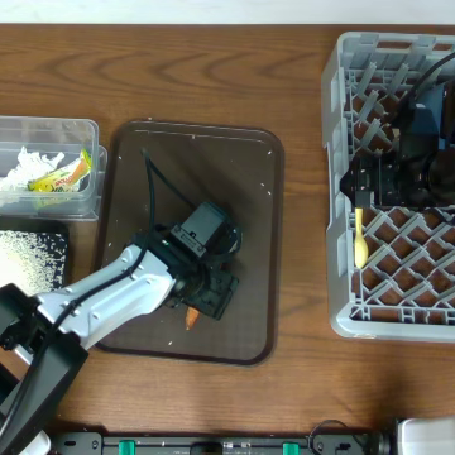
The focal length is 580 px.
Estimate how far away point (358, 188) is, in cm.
71.6
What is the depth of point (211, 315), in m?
0.788
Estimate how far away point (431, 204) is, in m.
0.717
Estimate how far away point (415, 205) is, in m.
0.711
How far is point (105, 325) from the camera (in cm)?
52.3
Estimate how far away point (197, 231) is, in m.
0.693
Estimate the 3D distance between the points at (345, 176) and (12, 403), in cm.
52.6
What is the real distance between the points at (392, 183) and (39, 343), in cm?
46.4
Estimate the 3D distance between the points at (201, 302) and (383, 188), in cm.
28.0
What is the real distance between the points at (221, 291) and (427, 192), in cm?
28.9
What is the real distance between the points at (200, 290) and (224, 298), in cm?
4.5
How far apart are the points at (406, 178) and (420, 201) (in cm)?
3.4
